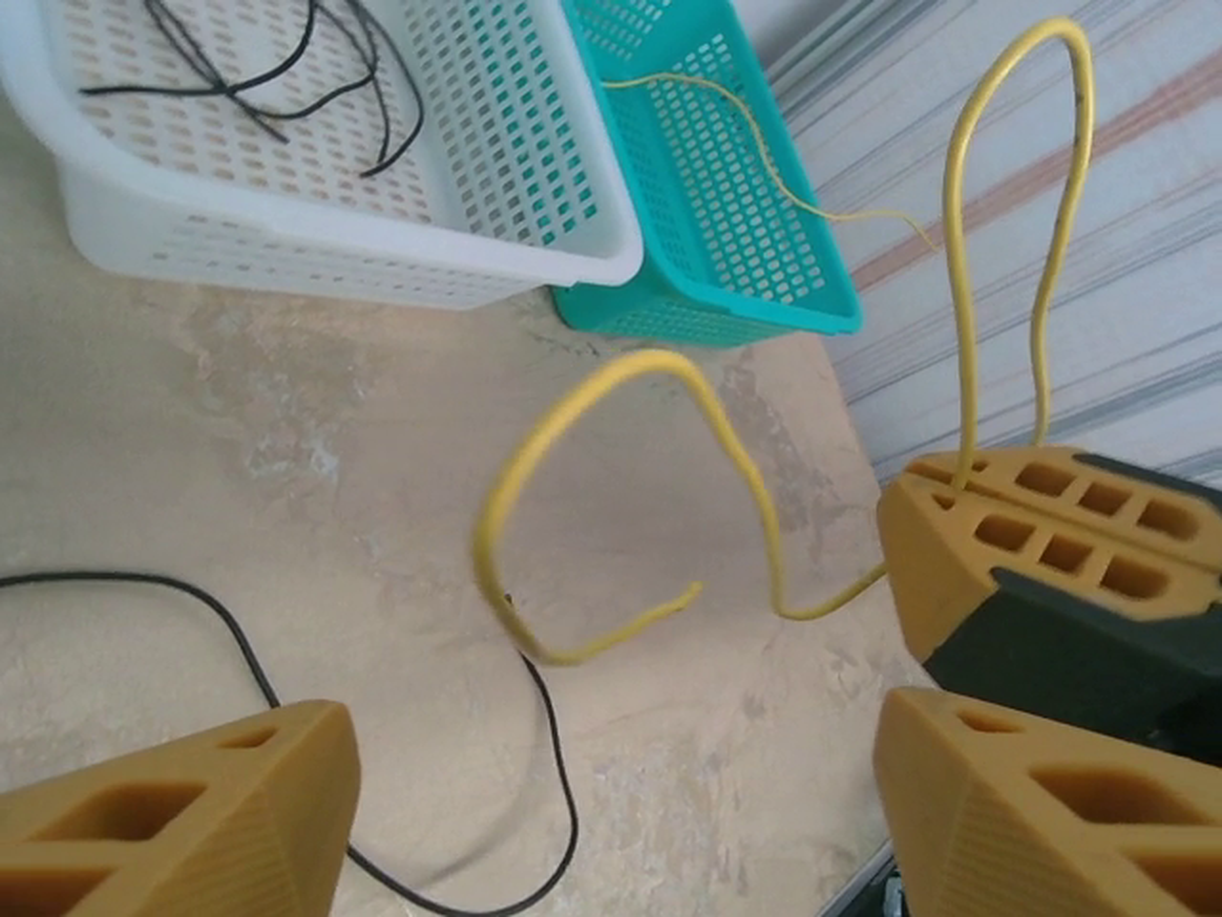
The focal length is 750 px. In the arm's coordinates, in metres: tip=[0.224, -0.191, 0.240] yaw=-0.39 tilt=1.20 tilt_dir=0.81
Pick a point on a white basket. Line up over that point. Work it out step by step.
White basket: at (503, 201)
Going straight down, the gripper lands at: (112, 852)
Error right in the image: about 0.073 m
Error up in the image: about 0.328 m
Image right, in the arm's axes = (cos(yaw), sin(yaw)) = (cos(-0.39), sin(-0.39)) = (0.925, -0.380)
Image up, in the arm's axes = (-sin(yaw), cos(yaw)) = (0.380, 0.925)
Move = error right * image right + error up * image up = 0.073 * (0.925, -0.380) + 0.328 * (0.380, 0.925) = (0.192, 0.276) m
New position = tip + move = (0.224, -0.191) + (0.192, 0.276) = (0.416, 0.085) m
Distance to move = sqrt(0.192^2 + 0.276^2) = 0.336 m
Lined up already (within 0.02 m)? 0.336 >= 0.02, so no
